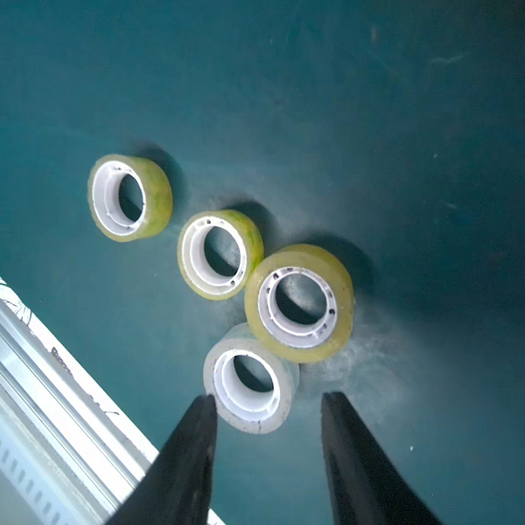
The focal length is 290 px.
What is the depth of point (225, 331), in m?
0.165
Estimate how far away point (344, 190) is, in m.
0.134
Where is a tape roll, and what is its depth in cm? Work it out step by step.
Position in the image: (124, 228)
Edge pixels: (89, 204), (169, 186)
Size in pixels = sqrt((169 - 89)^2 + (204 - 186)^2) = 82 px
Real size ≈ 4.4 cm
Depth = focal length * real size / size in pixels = 290 * 4.4 / 82 = 15.6 cm
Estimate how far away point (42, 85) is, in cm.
18.1
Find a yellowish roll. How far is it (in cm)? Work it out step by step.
Position in the image: (302, 343)
Edge pixels: (294, 361), (304, 244)
Size in pixels = sqrt((304 - 294)^2 + (361 - 244)^2) = 117 px
Real size ≈ 5.0 cm
Depth = focal length * real size / size in pixels = 290 * 5.0 / 117 = 12.4 cm
